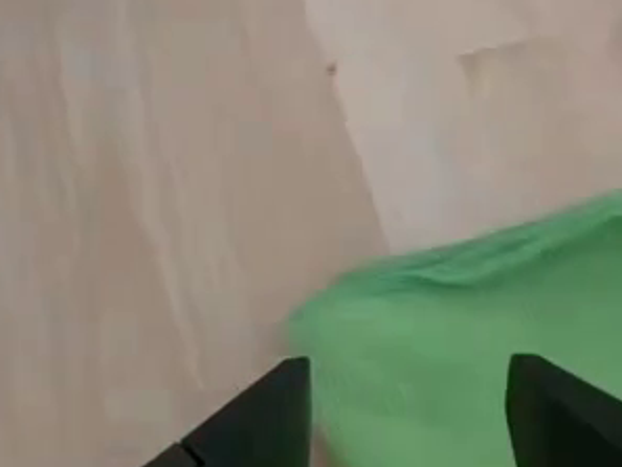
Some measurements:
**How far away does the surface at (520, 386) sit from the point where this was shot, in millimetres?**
96 mm

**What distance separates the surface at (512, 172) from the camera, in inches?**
8.8 in

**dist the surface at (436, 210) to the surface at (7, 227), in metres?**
0.137 m

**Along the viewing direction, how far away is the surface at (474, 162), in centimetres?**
22.5 cm

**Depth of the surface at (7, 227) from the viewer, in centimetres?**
22.0 cm

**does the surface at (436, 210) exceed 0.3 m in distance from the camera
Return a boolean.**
False

